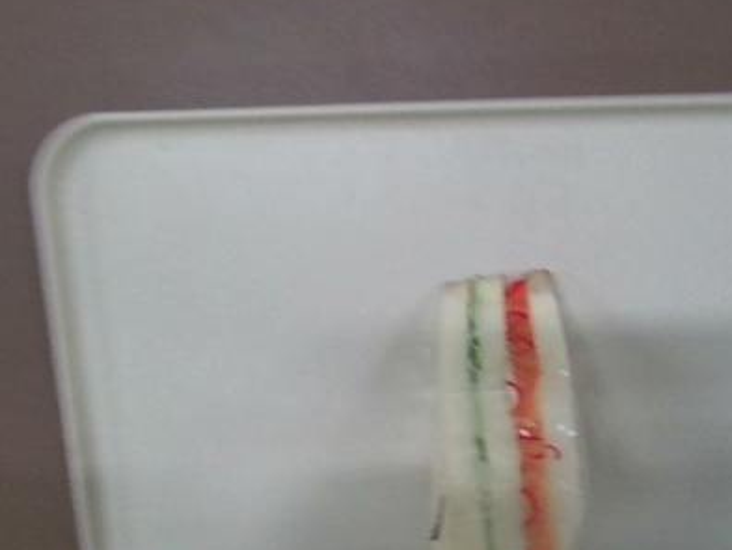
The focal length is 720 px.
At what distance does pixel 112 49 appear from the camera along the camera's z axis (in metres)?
0.33

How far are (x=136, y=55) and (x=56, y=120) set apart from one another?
1.80 inches

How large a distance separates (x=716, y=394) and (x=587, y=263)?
0.08 m

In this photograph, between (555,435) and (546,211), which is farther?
(546,211)

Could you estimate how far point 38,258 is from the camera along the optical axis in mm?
343

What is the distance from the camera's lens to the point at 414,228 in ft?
1.03

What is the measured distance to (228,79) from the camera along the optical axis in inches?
12.69

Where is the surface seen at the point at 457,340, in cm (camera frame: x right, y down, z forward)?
(3.4, 2.4, 26.1)

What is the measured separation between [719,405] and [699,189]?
9.6 cm

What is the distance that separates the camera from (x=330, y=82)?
316mm

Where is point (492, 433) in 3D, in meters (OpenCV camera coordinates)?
(0.044, 0.055, 0.242)

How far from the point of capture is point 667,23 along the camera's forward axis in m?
0.29

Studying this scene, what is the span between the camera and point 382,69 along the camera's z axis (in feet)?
1.02

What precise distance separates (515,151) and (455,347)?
96mm

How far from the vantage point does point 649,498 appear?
1.024 feet

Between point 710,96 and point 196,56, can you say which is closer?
point 710,96

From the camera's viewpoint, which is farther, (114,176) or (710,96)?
(114,176)

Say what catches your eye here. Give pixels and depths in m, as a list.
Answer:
- sandwich (501, 465): 0.239 m
- tray (222, 353): 0.334 m
